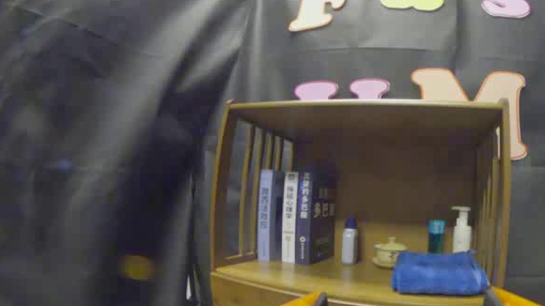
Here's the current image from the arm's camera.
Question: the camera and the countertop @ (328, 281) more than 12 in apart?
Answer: yes

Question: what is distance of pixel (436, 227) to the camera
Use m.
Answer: approx. 0.628 m

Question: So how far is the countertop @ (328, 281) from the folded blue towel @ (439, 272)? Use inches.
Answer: approx. 9.0 in

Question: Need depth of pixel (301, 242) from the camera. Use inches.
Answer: approx. 28.3 in

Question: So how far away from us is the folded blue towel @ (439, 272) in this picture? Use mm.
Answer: approx. 436 mm

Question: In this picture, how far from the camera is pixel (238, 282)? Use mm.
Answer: approx. 551 mm

